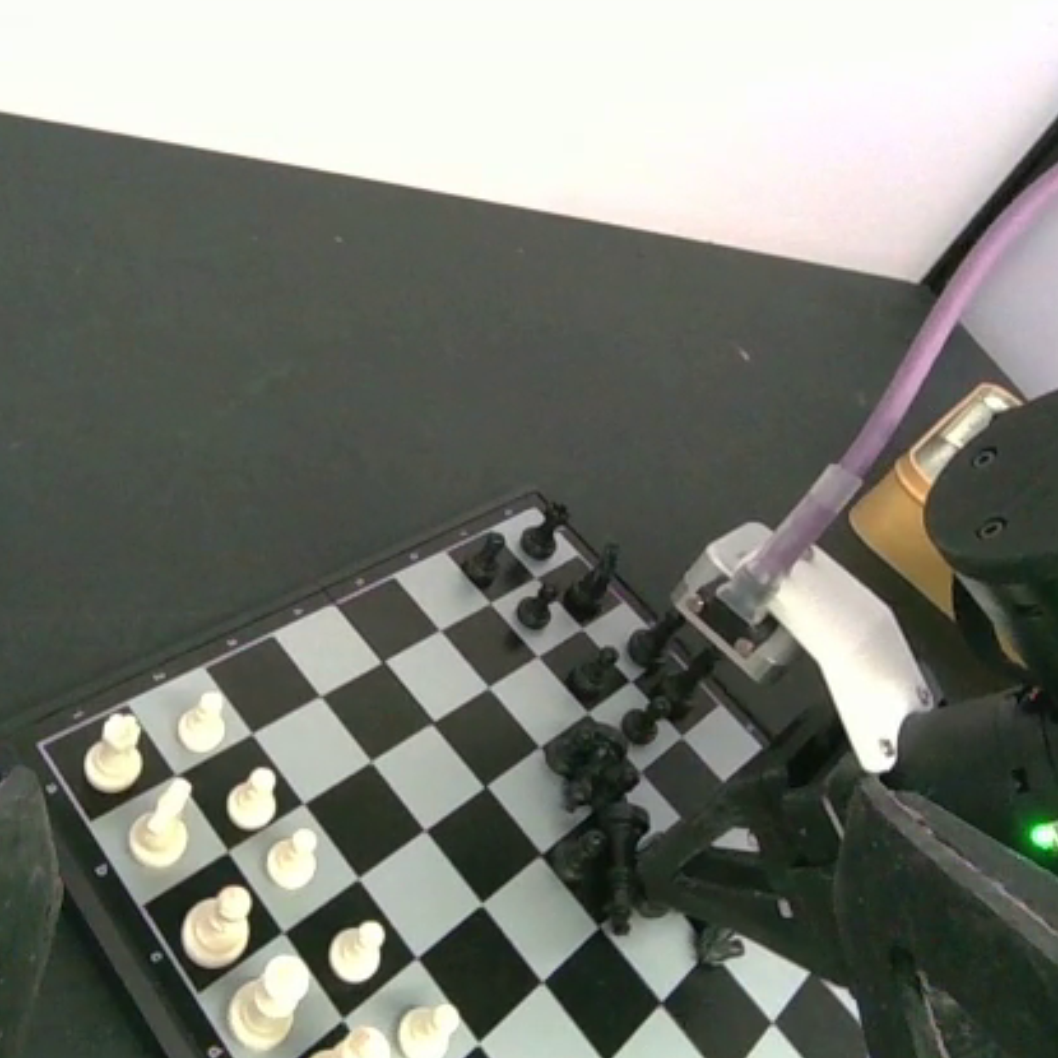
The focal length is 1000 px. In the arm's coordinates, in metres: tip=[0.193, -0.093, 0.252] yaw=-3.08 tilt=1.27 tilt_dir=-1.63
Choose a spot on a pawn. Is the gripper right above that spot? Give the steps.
Pawn: at (115, 755)
Where the gripper would land: below the picture
Offset right in the picture ≈ -0.032 m
Offset up in the picture ≈ 0.126 m
Picture right, in the arm's axes = (cos(yaw), sin(yaw)) = (cos(-3.08), sin(-3.08)) = (-0.998, -0.062)
Picture up, in the arm's axes = (-sin(yaw), cos(yaw)) = (0.062, -0.998)
Move = offset right × picture right + offset up × picture up = -0.032 × (-0.998, -0.062) + 0.126 × (0.062, -0.998) = (0.040, -0.124) m
New position = tip + move = (0.193, -0.093) + (0.040, -0.124) = (0.233, -0.217) m
Distance to move = √(0.040² + (-0.124)²) = 0.130 m
Lined up (within 0.02 m)? 0.130 ≥ 0.02, so no
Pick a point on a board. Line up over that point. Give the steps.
Board: at (398, 699)
Where the gripper would land: below the picture
Offset right in the picture ≈ 0.066 m
Offset up in the picture ≈ 0.178 m
Picture right, in the arm's axes = (cos(yaw), sin(yaw)) = (cos(-3.08), sin(-3.08)) = (-0.998, -0.062)
Picture up, in the arm's axes = (-sin(yaw), cos(yaw)) = (0.062, -0.998)
Move = offset right × picture right + offset up × picture up = 0.066 × (-0.998, -0.062) + 0.178 × (0.062, -0.998) = (-0.055, -0.182) m
New position = tip + move = (0.193, -0.093) + (-0.055, -0.182) = (0.138, -0.275) m
Distance to move = √((-0.055)² + (-0.182)²) = 0.190 m
Lined up to begin with (within 0.02 m)? 0.190 ≥ 0.02, so no
